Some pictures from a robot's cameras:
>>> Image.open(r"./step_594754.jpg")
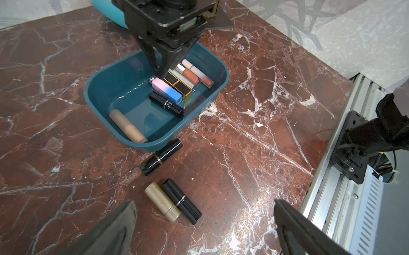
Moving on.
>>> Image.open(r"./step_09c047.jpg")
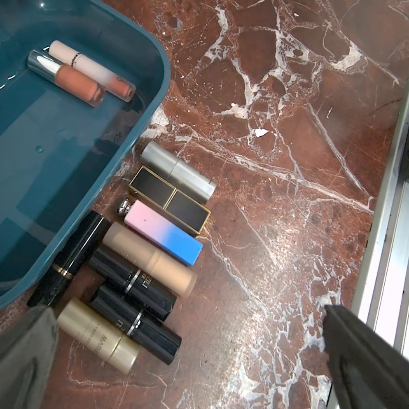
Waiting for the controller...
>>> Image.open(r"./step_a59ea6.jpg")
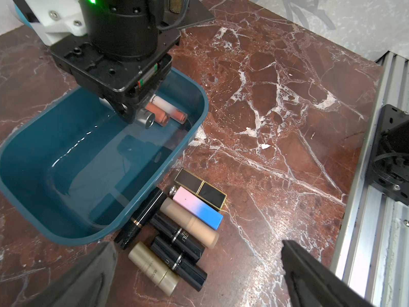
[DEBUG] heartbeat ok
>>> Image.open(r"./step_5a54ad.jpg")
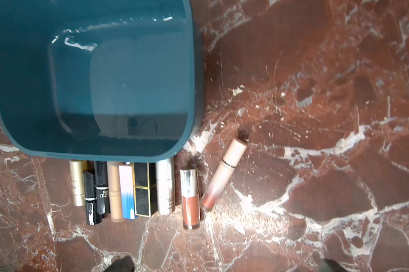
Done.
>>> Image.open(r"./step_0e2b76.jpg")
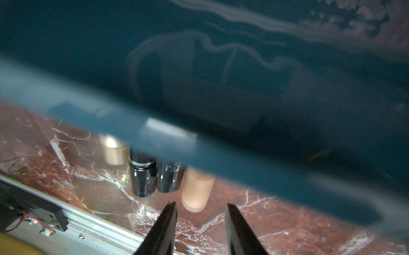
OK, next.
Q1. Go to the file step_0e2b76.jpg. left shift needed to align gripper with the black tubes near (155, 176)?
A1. yes

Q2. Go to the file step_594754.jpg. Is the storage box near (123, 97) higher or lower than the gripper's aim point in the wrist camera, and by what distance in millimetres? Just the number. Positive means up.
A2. 4

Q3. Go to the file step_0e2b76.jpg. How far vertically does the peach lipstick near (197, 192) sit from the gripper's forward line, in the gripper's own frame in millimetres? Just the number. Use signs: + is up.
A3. 7

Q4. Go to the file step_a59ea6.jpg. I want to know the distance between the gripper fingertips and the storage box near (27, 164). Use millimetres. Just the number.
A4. 251

